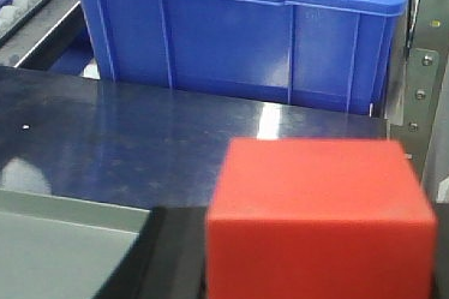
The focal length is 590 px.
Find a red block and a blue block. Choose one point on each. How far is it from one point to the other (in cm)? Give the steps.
Red block: pixel (321, 225), depth ≈ 8.2 cm
Blue block: pixel (289, 23), depth ≈ 60.0 cm
Difference in the image plane ≈ 8.5 cm
Depth difference = 60.0 - 8.2 = 51.8 cm
Straight-line distance = √(difference in the image plane² + depth difference²) = √(8.5² + 51.8²) = 52.5 cm
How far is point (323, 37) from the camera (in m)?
0.606
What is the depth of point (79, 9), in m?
0.820
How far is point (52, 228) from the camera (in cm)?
45.4
